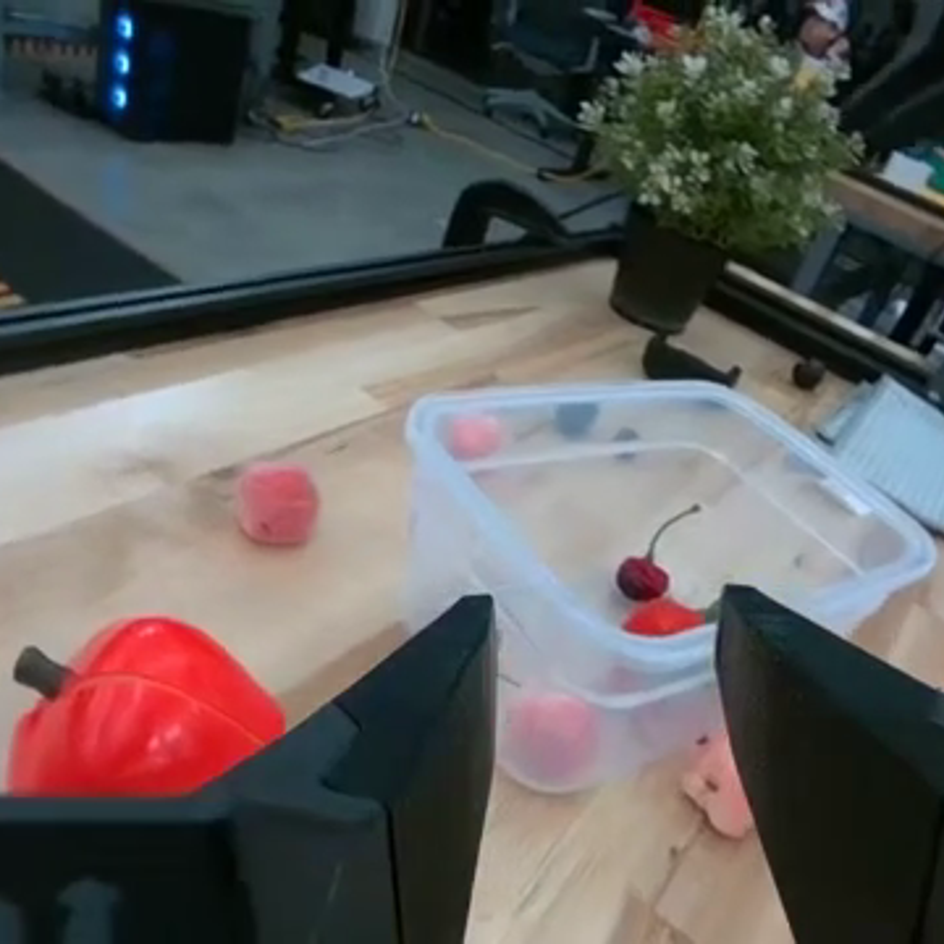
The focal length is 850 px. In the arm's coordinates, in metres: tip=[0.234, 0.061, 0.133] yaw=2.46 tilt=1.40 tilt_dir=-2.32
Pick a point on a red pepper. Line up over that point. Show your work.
Red pepper: at (153, 717)
Spot straight below the gripper: below the image
Offset right in the image ≈ -0.063 m
Offset up in the image ≈ 0.051 m
Image right, in the arm's axes = (cos(yaw), sin(yaw)) = (cos(2.46), sin(2.46)) = (-0.777, 0.630)
Image up, in the arm's axes = (-sin(yaw), cos(yaw)) = (-0.630, -0.777)
Move = offset right * image right + offset up * image up = -0.063 * (-0.777, 0.630) + 0.051 * (-0.630, -0.777) = (0.017, -0.079) m
Goal = tip + move = (0.234, 0.061) + (0.017, -0.079) = (0.251, -0.018) m
Length of the move = sqrt(0.017^2 + (-0.079)^2) = 0.081 m
Lined up before moving (within 0.02 m)? 0.081 >= 0.02, so no
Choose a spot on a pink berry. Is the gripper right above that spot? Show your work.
Pink berry: at (274, 483)
Spot straight below the gripper: below the image
Offset right in the image ≈ -0.066 m
Offset up in the image ≈ 0.185 m
Image right, in the arm's axes = (cos(yaw), sin(yaw)) = (cos(2.46), sin(2.46)) = (-0.777, 0.630)
Image up, in the arm's axes = (-sin(yaw), cos(yaw)) = (-0.630, -0.777)
Move = offset right * image right + offset up * image up = -0.066 * (-0.777, 0.630) + 0.185 * (-0.630, -0.777) = (-0.065, -0.185) m
Goal = tip + move = (0.234, 0.061) + (-0.065, -0.185) = (0.169, -0.124) m
Length of the move = sqrt((-0.065)^2 + (-0.185)^2) = 0.196 m
Lined up (within 0.02 m)? 0.196 >= 0.02, so no
